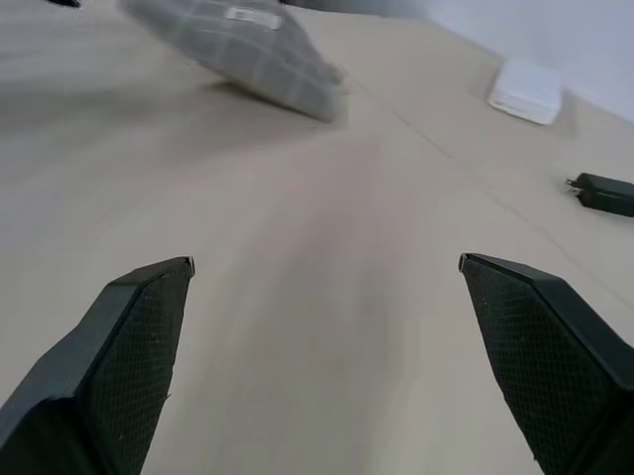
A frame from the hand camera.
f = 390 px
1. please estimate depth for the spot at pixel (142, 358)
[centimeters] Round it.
7 cm
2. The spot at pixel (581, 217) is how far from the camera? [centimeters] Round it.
34 cm
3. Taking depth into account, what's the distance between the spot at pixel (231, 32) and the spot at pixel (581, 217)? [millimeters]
337 mm
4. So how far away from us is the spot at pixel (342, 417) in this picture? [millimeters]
181 mm
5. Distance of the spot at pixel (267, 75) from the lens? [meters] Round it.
0.34 m
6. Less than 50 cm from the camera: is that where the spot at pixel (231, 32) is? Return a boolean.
true
